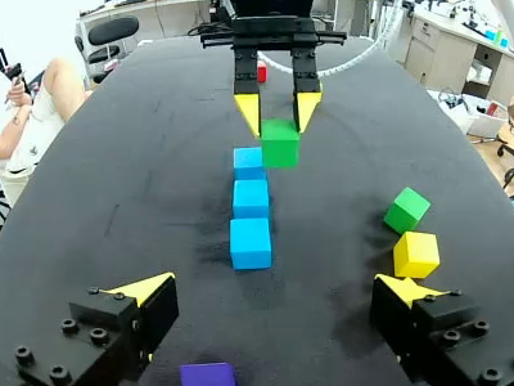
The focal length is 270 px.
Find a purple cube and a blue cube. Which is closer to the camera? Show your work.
Purple cube: pixel (207, 385), depth: about 12.5 cm
Blue cube: pixel (251, 243), depth: about 20.0 cm
Comparison: 12.5 < 20.0
Answer: purple cube
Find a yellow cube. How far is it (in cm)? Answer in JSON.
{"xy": [413, 254], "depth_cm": 19.3}
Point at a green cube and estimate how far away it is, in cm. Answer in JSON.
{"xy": [410, 205], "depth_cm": 22.9}
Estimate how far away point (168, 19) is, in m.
2.37
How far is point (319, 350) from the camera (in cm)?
16.9
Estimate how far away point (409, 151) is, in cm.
33.4
